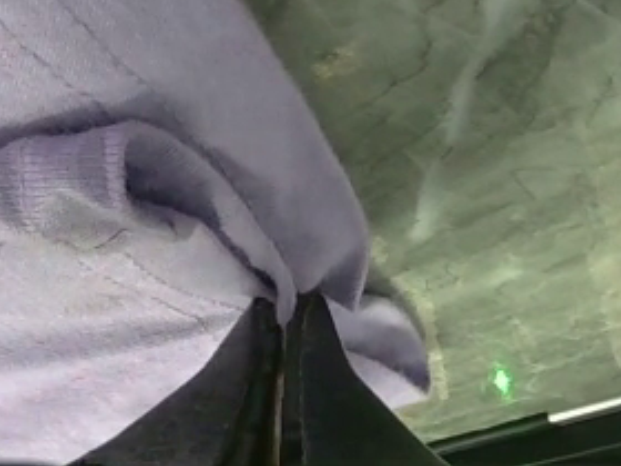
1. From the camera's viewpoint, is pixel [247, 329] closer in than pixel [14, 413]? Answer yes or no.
Yes.
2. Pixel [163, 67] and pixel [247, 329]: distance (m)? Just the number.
0.048
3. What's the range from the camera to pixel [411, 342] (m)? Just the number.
0.173
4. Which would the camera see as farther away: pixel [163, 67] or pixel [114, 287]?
pixel [114, 287]
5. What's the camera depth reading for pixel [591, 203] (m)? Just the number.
0.133
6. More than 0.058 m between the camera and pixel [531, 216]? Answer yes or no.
Yes.
